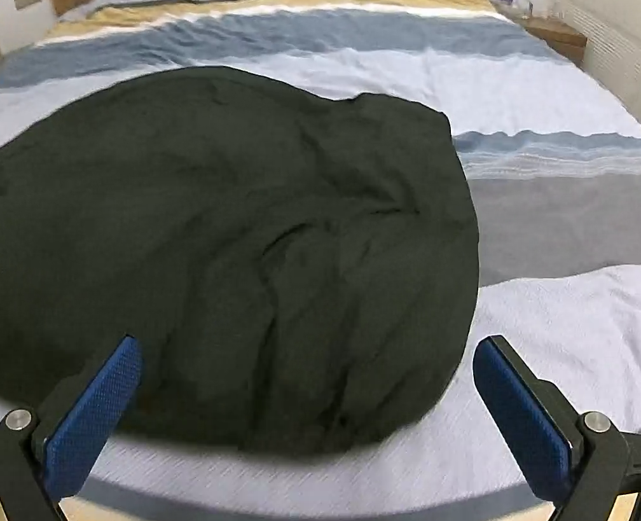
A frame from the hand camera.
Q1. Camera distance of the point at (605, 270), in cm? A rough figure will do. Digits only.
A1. 34

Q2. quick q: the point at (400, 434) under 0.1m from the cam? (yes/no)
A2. No.

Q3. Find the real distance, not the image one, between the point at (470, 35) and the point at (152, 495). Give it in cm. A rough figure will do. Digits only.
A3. 103

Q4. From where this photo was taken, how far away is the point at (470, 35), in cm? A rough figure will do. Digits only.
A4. 79

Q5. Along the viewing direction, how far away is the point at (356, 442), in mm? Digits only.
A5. 219

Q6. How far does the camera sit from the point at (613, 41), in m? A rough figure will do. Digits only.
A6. 1.01

